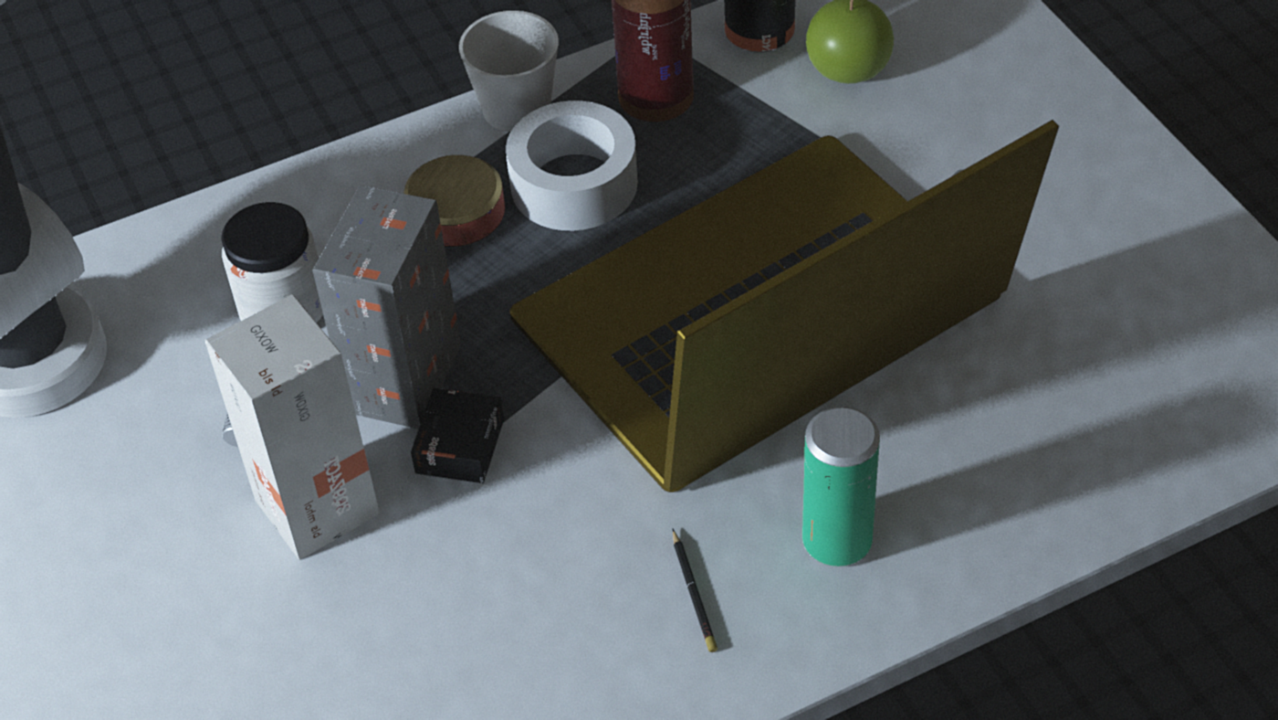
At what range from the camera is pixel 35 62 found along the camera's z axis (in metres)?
2.973

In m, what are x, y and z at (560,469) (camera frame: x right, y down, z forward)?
(-0.062, 0.086, 1.629)

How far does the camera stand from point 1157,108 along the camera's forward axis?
9.223 ft

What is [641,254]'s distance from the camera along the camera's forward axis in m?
1.756

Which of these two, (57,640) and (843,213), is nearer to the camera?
(57,640)

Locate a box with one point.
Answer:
[389, 303]

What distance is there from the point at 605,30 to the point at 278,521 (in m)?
1.525

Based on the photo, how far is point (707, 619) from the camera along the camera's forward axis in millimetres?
1529

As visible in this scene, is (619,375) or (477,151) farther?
(477,151)

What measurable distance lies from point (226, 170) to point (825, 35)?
3.961ft

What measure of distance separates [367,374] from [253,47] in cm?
146.5

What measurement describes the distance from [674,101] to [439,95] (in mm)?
1082

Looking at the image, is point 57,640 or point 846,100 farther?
point 846,100

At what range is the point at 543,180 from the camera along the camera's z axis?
1767 millimetres

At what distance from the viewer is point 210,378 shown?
5.593 ft

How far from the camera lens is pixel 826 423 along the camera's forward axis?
147.7cm

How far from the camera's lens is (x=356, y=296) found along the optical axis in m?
1.550

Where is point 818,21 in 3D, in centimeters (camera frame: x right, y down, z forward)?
(16.1, -30.4, 186.1)
